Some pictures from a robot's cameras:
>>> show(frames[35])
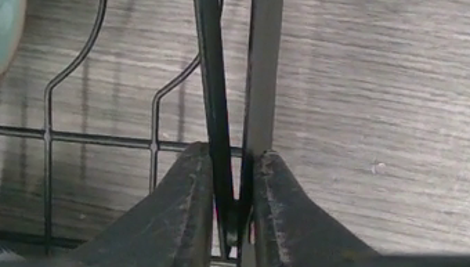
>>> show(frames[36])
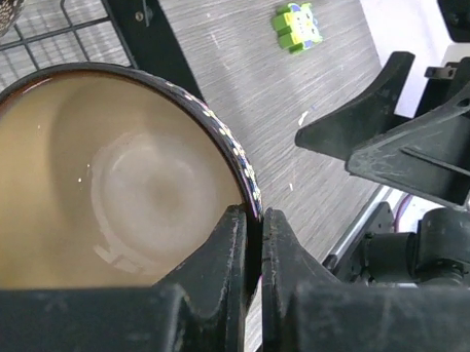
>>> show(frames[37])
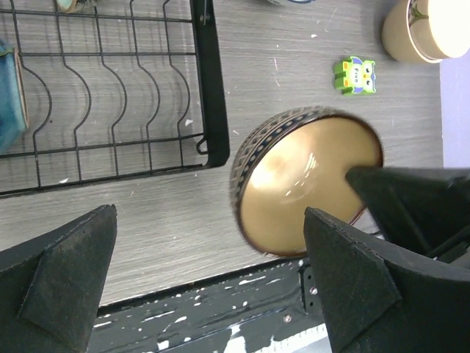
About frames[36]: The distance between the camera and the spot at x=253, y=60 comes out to 46 centimetres.
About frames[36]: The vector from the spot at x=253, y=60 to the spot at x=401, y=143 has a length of 24 centimetres.
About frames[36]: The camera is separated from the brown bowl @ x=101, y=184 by 18 centimetres.
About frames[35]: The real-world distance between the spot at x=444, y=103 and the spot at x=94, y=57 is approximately 12 centimetres.
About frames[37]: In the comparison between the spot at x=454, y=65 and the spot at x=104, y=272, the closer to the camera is the spot at x=104, y=272.
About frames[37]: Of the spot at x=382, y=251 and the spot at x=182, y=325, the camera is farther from the spot at x=182, y=325.
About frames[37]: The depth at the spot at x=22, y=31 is 28 centimetres.
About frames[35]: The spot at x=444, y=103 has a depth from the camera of 19 centimetres.
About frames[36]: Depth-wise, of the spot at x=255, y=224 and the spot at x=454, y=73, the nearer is the spot at x=255, y=224.
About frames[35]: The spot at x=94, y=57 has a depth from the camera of 21 centimetres.
